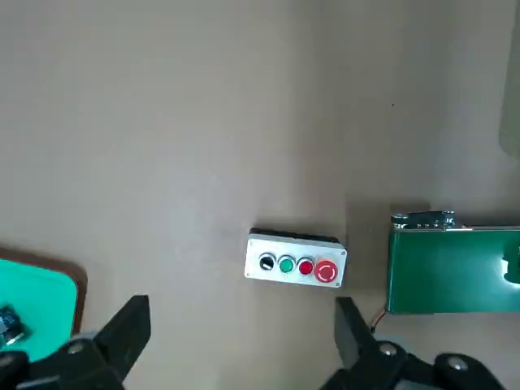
gripper aperture needed for the control box? [mm]
A gripper closing on the control box needs an opening of about 89 millimetres.
What is the length of the control box at its widest or tallest, whichever is longer? [mm]
The longest side of the control box is approximately 170 millimetres.
How much distance separates the camera from the control box? [mm]
From where the picture was taken, the control box is about 536 millimetres away.
